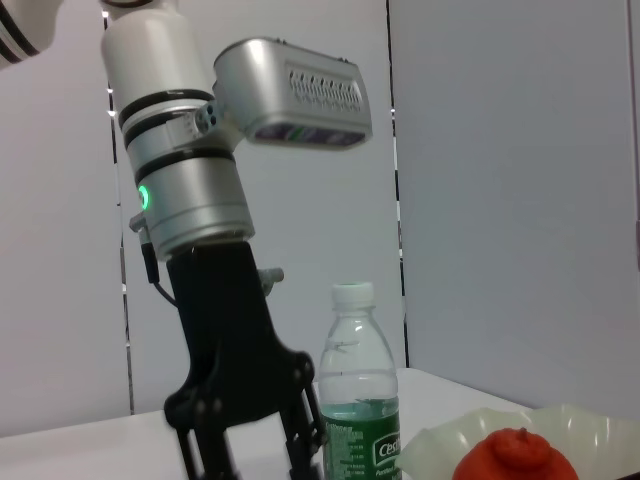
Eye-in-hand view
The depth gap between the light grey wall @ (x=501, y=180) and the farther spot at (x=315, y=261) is 0.152 m.
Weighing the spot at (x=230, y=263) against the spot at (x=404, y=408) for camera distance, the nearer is the spot at (x=230, y=263).
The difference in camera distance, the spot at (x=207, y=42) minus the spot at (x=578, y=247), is 0.194 m.
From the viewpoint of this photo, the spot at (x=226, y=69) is 0.300 m away.
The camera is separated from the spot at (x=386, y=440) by 0.441 m.
